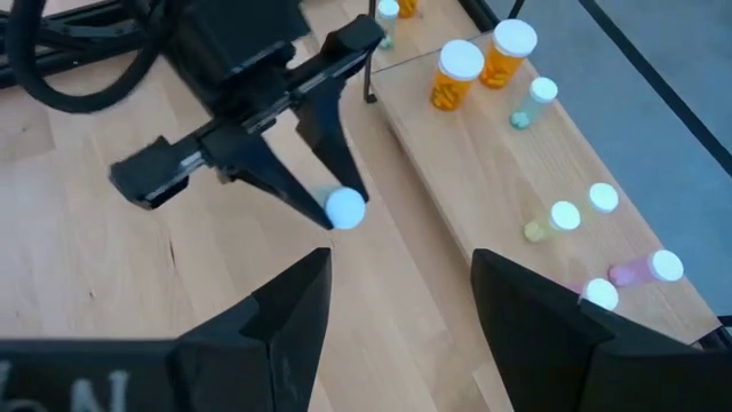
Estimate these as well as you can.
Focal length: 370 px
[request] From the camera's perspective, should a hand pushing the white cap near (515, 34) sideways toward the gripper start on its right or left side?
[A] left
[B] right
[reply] [B] right
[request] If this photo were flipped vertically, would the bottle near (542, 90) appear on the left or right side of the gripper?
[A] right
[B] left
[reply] [A] right
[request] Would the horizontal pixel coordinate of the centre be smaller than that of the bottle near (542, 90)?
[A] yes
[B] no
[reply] [A] yes
